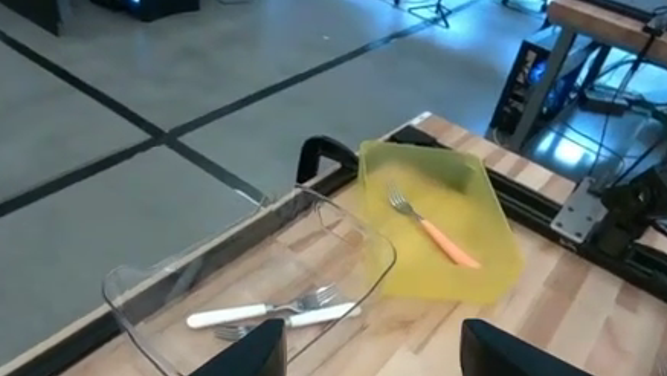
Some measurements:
Q1. How broad is the yellow bin? Give it in mm. Tell me briefly.
A1. Looks like 194 mm.

Q2. Of the silver fork located at (312, 301) and the yellow bin, which one is farther from the camera? Answer in a sentence.
A2. It's the yellow bin.

